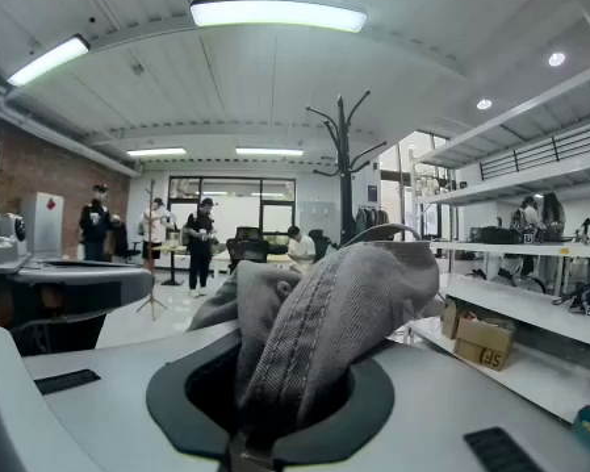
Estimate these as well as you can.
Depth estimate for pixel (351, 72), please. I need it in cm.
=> Looks like 178.1 cm.
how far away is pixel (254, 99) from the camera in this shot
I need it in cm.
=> Approximately 227.1 cm.
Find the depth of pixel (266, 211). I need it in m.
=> Approximately 4.525 m.
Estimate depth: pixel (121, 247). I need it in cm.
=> It's about 364.6 cm away.
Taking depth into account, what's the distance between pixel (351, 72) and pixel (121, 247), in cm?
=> roughly 548.1 cm
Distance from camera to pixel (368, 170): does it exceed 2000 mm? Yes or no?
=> Yes.
